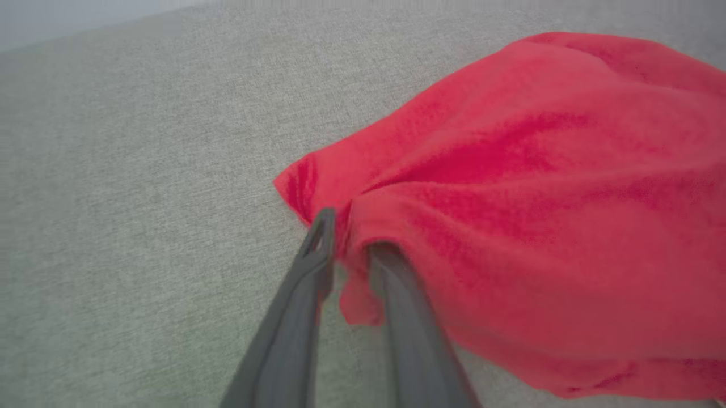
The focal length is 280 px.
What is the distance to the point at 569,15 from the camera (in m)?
0.240

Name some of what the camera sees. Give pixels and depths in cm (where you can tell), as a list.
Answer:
- garment [539,198]
- cushion [142,142]: 16.6 cm

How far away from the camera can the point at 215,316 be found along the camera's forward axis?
0.125m

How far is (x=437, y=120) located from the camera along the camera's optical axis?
13.7cm

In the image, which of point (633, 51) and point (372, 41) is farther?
point (372, 41)

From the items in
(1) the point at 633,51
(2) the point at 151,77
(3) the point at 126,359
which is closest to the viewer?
(3) the point at 126,359

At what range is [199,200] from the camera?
0.489 ft

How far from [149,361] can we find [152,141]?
122 millimetres

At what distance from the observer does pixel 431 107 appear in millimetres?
141

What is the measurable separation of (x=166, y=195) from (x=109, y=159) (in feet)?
0.164

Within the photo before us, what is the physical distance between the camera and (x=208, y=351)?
119 millimetres

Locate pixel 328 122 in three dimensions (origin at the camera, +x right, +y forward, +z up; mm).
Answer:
(-20, 174, 45)

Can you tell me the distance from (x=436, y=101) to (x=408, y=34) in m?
0.110

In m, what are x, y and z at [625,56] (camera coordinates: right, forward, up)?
(0.150, 0.148, 0.078)

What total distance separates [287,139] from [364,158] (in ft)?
0.195

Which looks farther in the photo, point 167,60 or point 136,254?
point 167,60

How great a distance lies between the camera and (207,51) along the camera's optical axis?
0.679 ft

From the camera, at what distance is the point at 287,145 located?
166 mm
